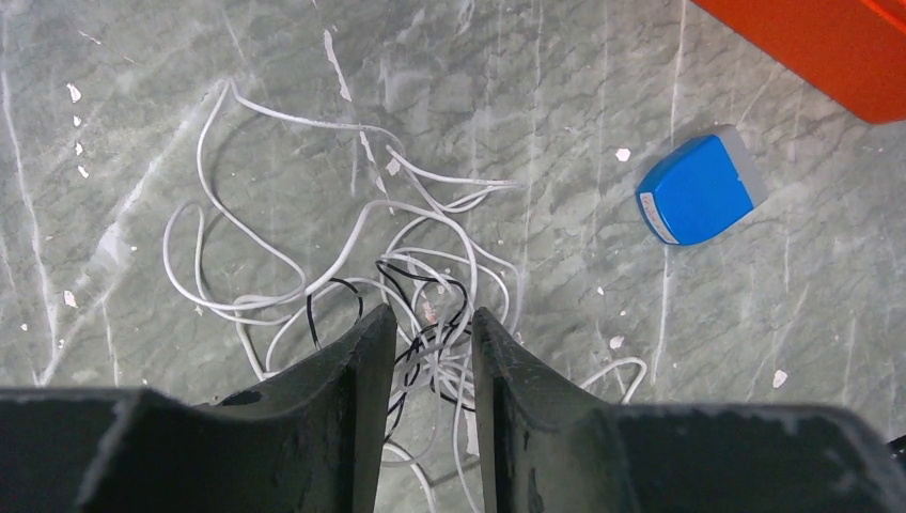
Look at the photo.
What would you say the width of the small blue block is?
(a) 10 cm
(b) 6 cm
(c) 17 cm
b
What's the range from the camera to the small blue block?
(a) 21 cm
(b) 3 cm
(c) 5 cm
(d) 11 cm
a
